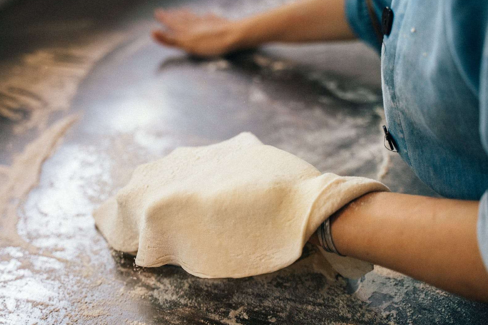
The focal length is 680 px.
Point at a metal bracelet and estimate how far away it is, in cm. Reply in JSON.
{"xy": [327, 238], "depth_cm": 58.9}
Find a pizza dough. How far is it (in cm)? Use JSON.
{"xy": [227, 209], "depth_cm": 60.4}
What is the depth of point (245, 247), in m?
0.608
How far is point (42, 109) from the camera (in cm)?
87.1
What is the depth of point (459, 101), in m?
0.510
